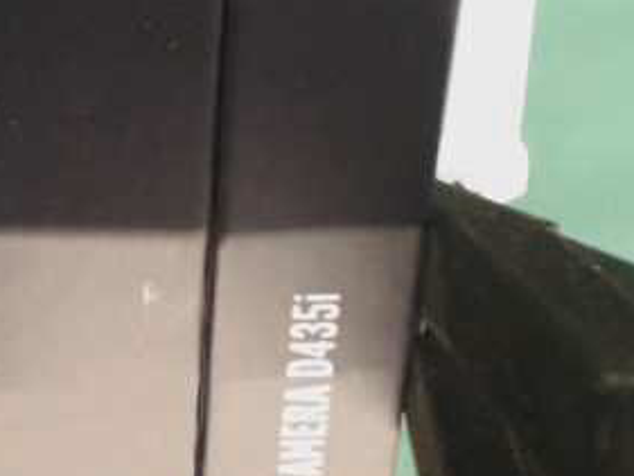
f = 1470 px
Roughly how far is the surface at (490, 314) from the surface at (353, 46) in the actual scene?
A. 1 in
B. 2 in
A
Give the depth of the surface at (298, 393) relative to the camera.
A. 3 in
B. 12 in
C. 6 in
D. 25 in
C
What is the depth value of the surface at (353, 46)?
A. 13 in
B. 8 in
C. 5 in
C
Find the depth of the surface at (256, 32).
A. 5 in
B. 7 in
A
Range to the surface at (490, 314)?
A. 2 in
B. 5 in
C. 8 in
B
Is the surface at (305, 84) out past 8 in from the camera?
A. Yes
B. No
B
